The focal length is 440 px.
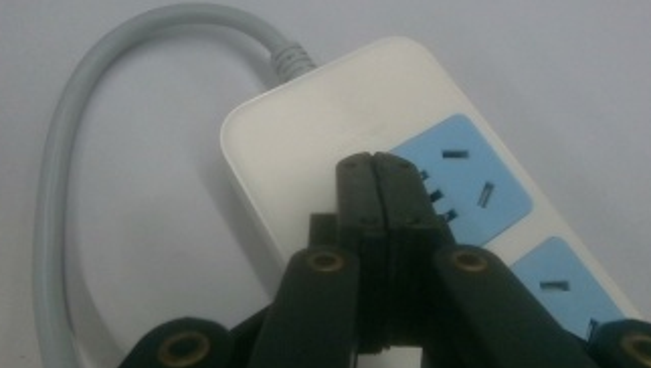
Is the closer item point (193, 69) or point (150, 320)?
point (150, 320)

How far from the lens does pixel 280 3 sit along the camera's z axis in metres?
0.172

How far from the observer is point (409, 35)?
172mm

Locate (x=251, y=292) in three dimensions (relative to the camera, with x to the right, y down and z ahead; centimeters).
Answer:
(-2.2, 3.3, 13.5)

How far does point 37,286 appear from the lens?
0.129m

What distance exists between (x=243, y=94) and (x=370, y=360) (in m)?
0.105

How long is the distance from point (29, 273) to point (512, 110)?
171 millimetres

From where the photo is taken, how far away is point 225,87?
157mm

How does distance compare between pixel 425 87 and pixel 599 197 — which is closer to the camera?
pixel 425 87

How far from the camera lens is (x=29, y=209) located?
0.137m

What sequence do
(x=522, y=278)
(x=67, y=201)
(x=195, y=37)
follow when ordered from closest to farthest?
(x=522, y=278) → (x=67, y=201) → (x=195, y=37)

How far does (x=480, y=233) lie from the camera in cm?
11.5

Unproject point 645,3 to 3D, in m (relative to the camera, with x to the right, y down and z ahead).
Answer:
(0.145, -0.082, 0.191)

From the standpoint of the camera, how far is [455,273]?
0.068m

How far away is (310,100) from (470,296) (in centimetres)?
7.7

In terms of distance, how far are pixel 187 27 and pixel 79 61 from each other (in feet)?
0.129

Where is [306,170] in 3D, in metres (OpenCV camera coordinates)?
(-0.005, -0.004, 0.116)

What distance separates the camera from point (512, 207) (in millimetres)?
119

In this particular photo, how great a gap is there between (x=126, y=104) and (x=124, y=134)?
0.012 m

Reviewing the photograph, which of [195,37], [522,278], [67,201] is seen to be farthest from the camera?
[195,37]

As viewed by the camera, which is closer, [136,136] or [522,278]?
[522,278]

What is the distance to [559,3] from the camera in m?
0.186

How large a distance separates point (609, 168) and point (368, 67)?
0.102 meters
